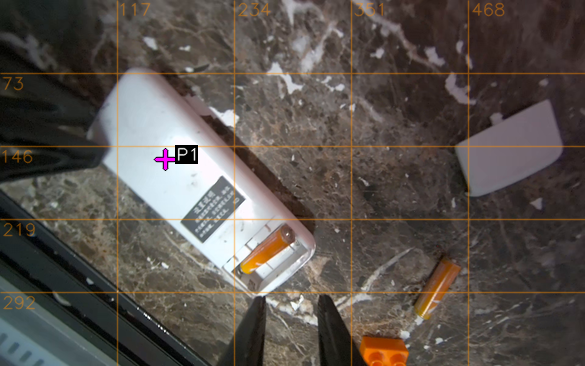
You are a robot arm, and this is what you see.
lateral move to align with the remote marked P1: 0.06m left
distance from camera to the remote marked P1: 0.11m
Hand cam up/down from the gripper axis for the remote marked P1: Up
